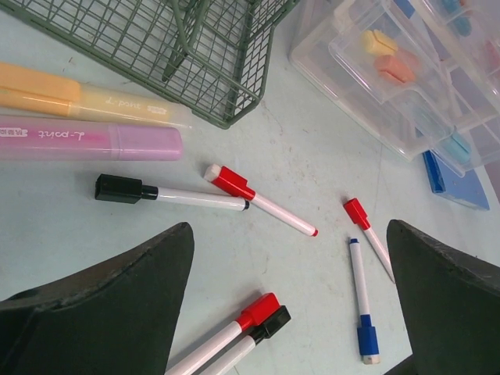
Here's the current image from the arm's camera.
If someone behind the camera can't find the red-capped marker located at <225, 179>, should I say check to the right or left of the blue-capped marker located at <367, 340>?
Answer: left
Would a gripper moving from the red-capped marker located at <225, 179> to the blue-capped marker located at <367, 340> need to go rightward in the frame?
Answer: yes
